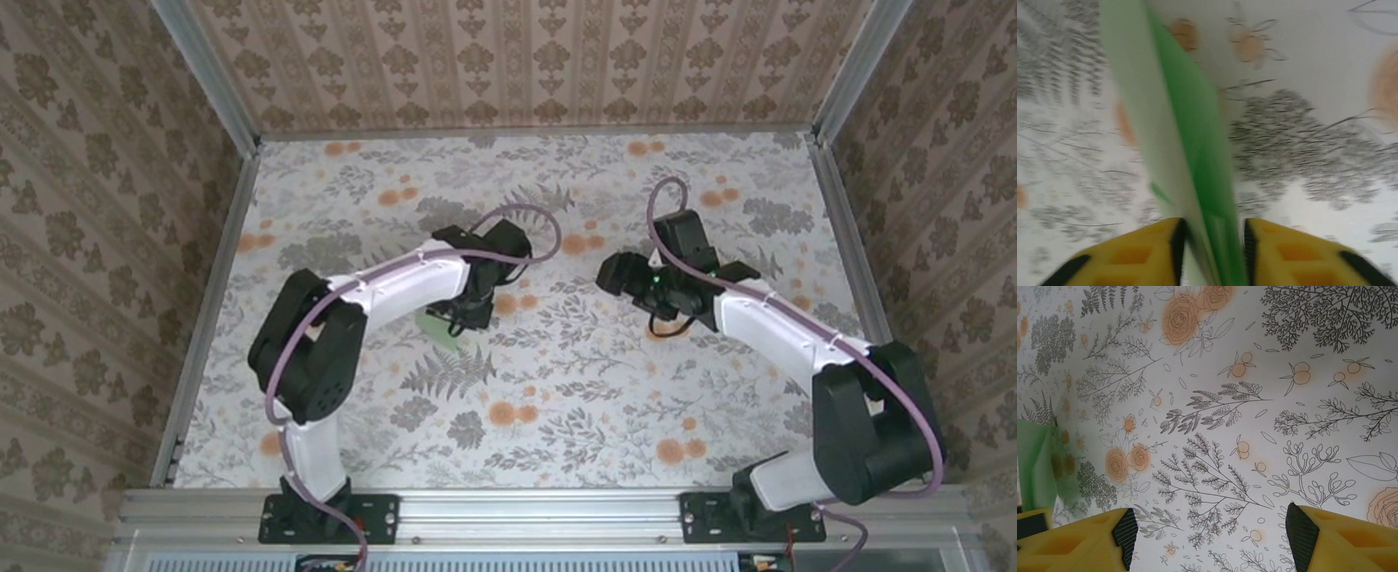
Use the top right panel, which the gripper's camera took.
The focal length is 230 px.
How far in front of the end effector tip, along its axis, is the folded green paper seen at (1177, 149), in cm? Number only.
4

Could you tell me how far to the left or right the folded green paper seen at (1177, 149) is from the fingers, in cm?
2 left

